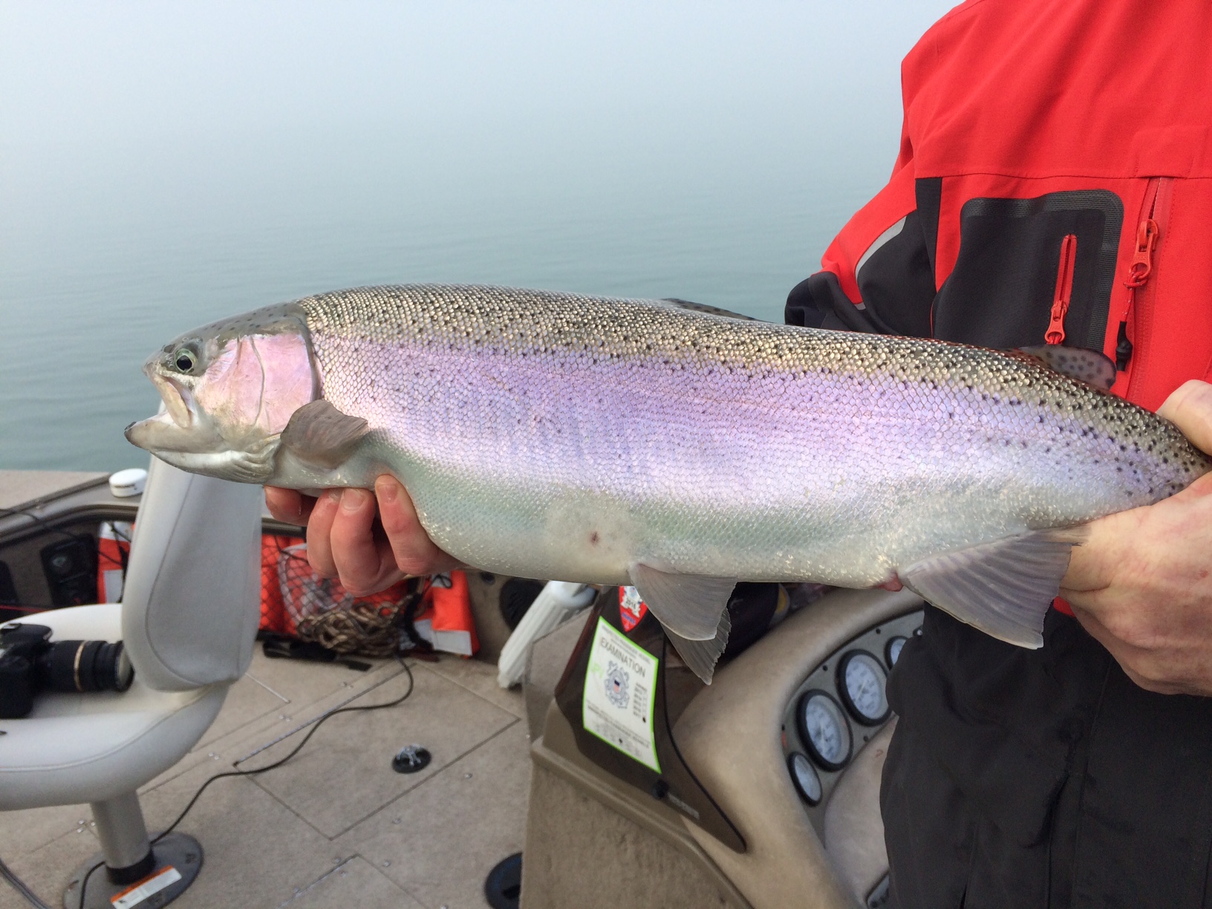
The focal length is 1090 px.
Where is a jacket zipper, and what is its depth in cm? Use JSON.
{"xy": [1142, 274], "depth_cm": 79.1}
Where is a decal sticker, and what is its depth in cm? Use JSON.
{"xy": [621, 694], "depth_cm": 120.3}
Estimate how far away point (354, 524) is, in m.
1.023
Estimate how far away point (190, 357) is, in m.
1.031
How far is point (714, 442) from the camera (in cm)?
92.1
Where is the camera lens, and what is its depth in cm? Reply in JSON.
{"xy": [86, 667], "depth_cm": 150.7}
